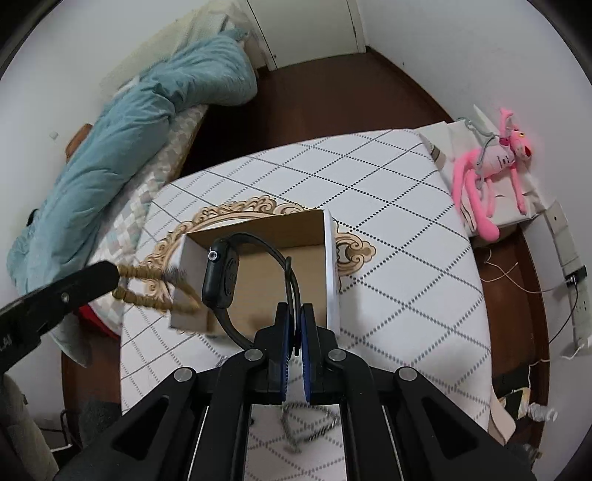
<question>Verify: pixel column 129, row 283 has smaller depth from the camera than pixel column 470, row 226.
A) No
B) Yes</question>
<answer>B)</answer>
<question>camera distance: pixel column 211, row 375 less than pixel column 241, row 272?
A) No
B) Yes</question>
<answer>B)</answer>
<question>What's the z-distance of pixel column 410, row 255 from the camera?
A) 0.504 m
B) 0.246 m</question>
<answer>B)</answer>
